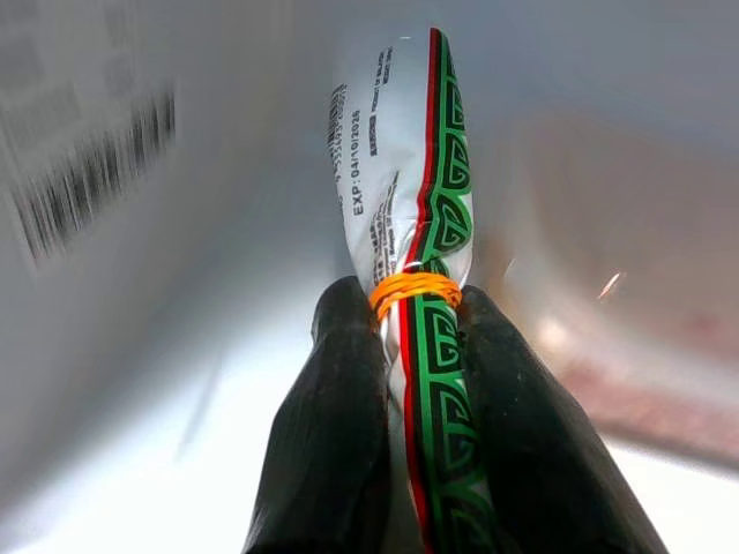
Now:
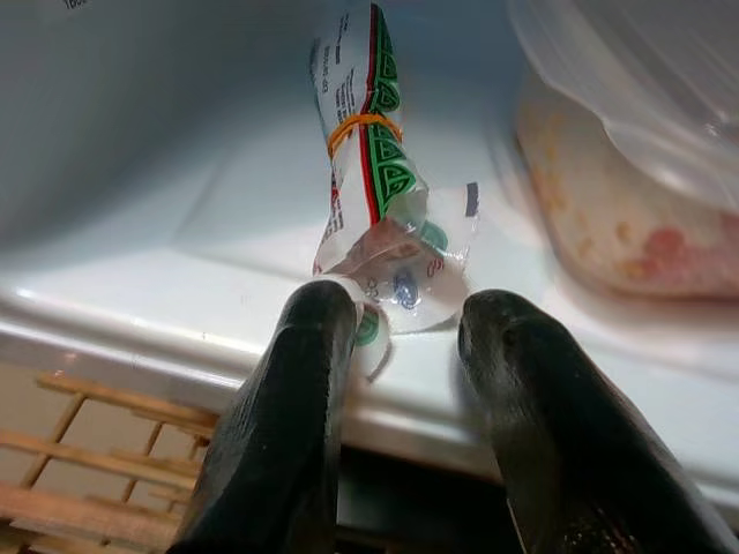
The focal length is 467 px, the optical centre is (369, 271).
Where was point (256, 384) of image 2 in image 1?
on the gripper
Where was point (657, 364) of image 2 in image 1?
out of view
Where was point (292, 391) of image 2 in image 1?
on the gripper
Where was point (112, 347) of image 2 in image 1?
out of view
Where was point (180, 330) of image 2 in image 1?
out of view
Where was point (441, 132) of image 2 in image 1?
hidden
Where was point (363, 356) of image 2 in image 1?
out of view
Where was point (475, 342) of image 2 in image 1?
on the gripper
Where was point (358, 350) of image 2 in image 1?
out of view
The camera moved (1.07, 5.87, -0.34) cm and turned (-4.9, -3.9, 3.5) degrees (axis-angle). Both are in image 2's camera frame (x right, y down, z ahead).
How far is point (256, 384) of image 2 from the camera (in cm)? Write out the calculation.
In image 1: it moves with the camera, so can't triangulate
Depth ≈ 6.7 cm
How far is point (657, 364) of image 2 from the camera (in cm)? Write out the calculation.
In image 1: out of view, so can't triangulate
Depth ≈ 12.6 cm
